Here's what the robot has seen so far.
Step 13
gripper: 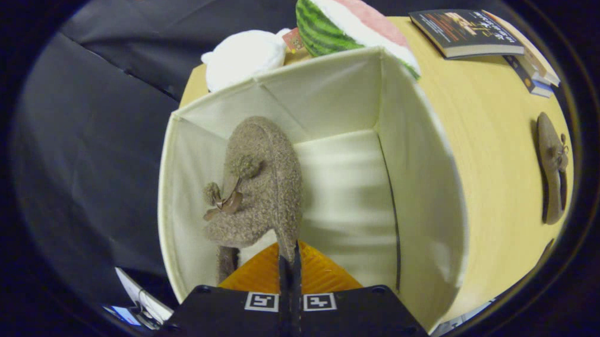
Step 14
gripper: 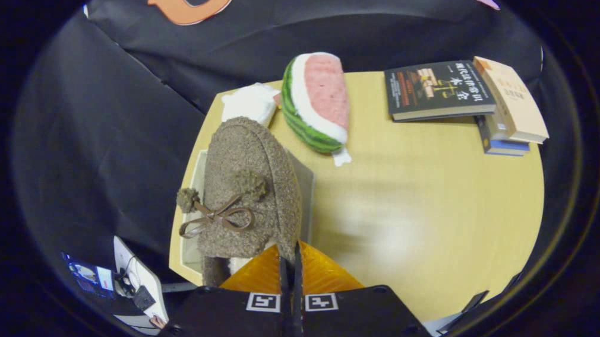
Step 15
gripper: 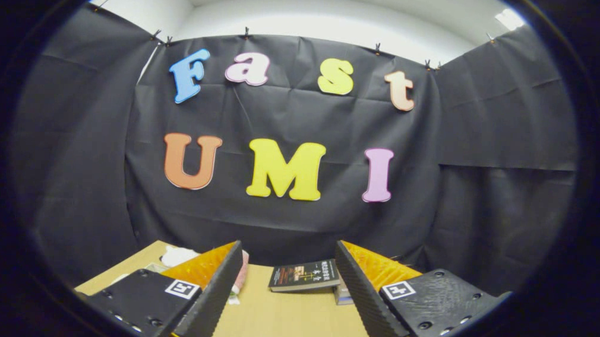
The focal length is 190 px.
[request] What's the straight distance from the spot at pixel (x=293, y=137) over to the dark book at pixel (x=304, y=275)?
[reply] approximately 27.7in
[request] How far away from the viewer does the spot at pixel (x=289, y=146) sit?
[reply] approximately 35.7in
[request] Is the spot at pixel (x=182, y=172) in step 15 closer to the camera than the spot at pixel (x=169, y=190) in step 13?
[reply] no
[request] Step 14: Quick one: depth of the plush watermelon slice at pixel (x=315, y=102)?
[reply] approximately 13.9in
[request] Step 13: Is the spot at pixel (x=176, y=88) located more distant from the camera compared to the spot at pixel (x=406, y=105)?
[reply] yes
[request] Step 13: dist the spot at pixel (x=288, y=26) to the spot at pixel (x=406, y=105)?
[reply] approximately 22.2in
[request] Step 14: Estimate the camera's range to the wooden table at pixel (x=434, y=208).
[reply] approximately 12.2in
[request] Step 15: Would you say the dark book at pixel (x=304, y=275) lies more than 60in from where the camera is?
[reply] no
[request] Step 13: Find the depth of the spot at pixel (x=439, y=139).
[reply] approximately 3.1in
